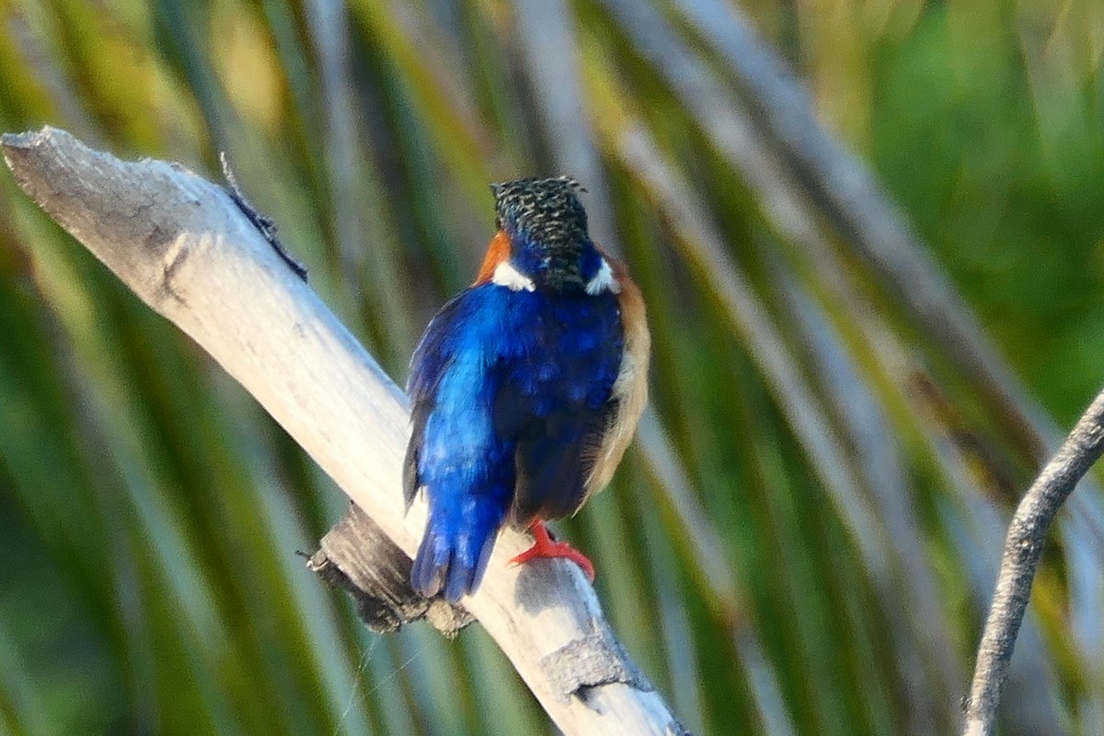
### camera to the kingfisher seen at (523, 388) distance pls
52.3 centimetres

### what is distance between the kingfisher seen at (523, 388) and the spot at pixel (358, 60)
10.9 centimetres

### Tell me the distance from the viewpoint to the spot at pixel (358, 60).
57.2 centimetres

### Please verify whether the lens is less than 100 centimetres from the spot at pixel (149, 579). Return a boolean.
true

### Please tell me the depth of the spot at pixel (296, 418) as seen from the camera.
48.3 centimetres

